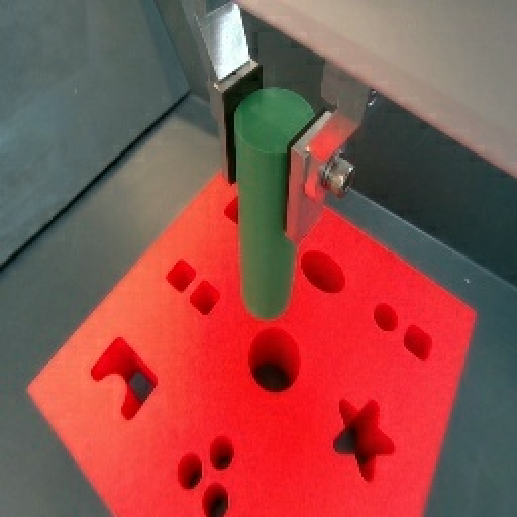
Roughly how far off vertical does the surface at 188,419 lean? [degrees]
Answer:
89
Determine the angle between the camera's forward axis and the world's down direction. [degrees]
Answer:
35
